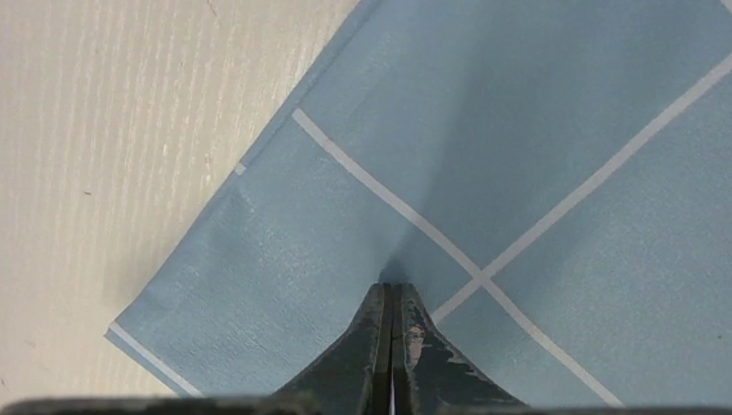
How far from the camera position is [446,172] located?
138mm

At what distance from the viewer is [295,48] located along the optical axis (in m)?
0.133

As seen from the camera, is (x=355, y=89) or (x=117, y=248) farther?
(x=117, y=248)

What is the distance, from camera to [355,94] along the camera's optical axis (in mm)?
134

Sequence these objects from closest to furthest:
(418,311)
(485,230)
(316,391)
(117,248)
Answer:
(316,391) → (418,311) → (485,230) → (117,248)

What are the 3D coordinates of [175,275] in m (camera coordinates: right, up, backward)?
(-0.054, -0.019, -0.161)

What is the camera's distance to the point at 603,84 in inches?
4.84

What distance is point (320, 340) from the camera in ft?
0.525

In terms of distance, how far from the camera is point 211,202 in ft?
0.499

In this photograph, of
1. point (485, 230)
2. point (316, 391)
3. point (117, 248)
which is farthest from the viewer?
point (117, 248)

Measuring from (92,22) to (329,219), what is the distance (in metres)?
0.076

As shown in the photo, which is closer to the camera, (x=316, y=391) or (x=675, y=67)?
(x=316, y=391)

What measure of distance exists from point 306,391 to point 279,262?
7.7cm

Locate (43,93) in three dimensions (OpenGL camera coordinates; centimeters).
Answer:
(-8.4, 3.0, -15.1)

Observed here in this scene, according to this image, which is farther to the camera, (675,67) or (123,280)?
(123,280)

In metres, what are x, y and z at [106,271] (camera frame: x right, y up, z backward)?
(-0.076, -0.019, -0.167)

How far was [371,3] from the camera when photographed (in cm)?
12.7

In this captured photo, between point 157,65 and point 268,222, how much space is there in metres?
0.048

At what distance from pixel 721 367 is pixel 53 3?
0.194m

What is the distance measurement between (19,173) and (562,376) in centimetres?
16.2

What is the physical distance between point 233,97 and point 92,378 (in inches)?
4.25

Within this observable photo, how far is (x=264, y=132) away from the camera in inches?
5.59

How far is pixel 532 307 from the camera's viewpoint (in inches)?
5.74
